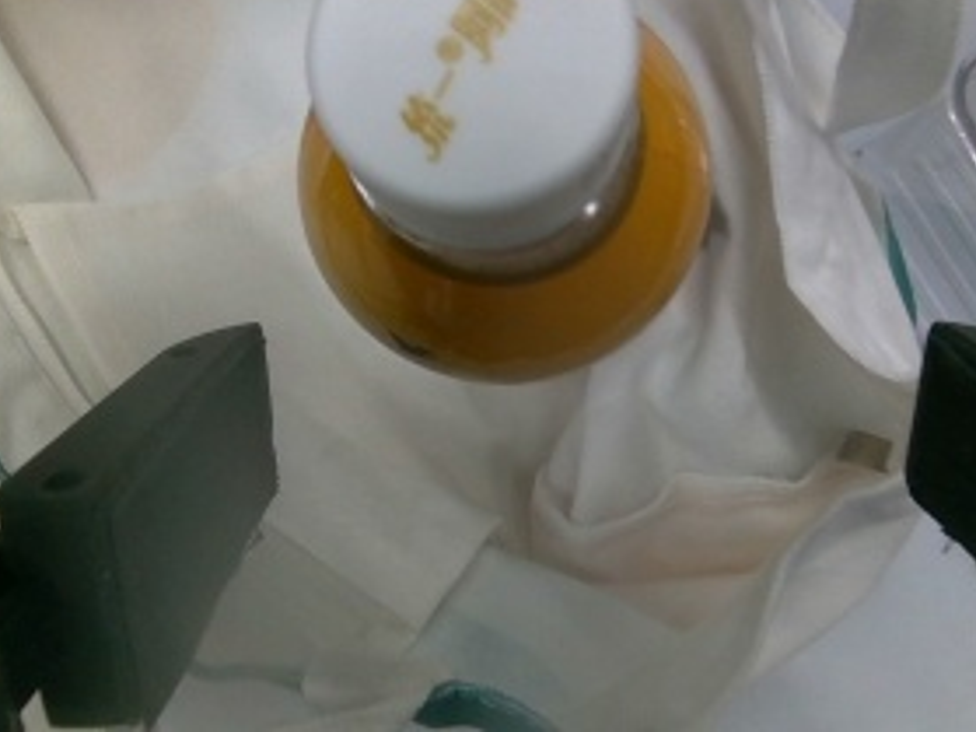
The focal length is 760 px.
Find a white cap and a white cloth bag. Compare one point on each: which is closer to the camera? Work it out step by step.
White cap: pixel (474, 29), depth ≈ 6.6 cm
White cloth bag: pixel (578, 541), depth ≈ 18.4 cm
Depths: 6.6 < 18.4
Closer: white cap
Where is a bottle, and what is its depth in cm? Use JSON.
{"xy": [508, 180], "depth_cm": 6.5}
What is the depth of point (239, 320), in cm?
23.0
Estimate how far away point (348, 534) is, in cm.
17.1
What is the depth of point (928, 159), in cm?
23.0
